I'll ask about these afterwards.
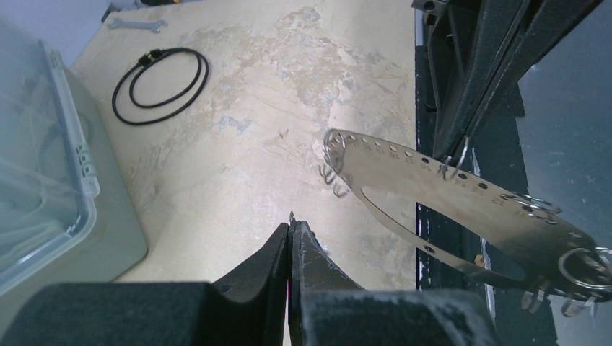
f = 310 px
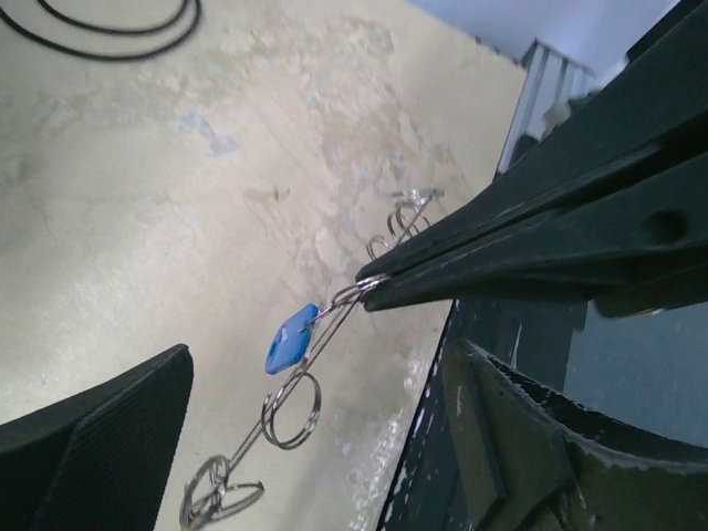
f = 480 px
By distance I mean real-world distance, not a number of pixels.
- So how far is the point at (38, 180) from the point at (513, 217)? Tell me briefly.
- About 37.0 centimeters.
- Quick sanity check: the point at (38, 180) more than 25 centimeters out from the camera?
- yes
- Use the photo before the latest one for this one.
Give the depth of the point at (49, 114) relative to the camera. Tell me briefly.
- 36.1 centimeters or so.
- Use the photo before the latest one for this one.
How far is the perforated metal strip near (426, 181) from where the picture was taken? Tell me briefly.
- Maybe 15.9 centimeters.
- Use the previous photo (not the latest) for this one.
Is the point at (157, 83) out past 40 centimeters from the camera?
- yes
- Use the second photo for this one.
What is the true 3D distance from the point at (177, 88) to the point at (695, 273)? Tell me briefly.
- Somewhere around 43.5 centimeters.
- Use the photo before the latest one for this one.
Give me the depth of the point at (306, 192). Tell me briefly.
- 38.7 centimeters.
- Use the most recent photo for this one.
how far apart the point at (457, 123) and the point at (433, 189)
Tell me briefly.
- About 10.9 centimeters.
